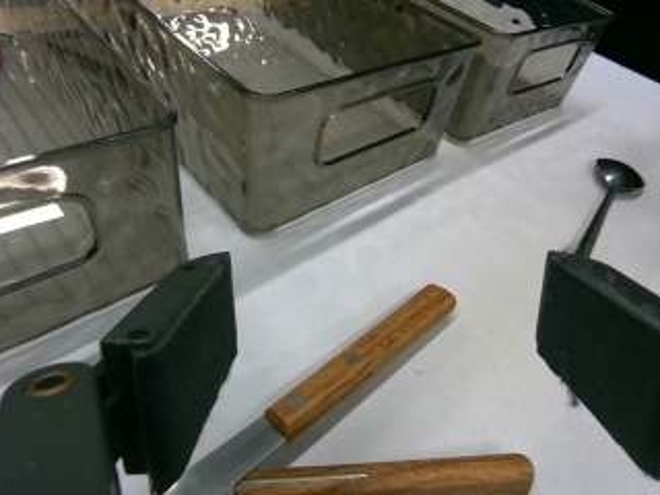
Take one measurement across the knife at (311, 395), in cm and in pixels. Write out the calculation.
Physical span ≈ 1.3 cm
Edge pixels: (301, 382), (324, 411)
Span in pixels = √((324 - 301)² + (411 - 382)²) = 37 px
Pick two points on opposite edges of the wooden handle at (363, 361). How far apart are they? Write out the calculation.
Physical span ≈ 1.3 cm
Edge pixels: (351, 345), (372, 373)
Span in pixels = √((372 - 351)² + (373 - 345)²) = 35 px
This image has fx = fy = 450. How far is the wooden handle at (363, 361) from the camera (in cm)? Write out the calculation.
Distance from the camera = focal length × physical span / span in pixels = 450 × 1.3 / 35 = 16.7 cm
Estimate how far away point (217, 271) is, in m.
0.088
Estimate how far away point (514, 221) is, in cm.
26.7
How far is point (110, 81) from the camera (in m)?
0.186
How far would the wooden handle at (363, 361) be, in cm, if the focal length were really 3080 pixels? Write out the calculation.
Distance from the camera = focal length × physical span / span in pixels = 3080 × 1.3 / 35 = 114.4 cm
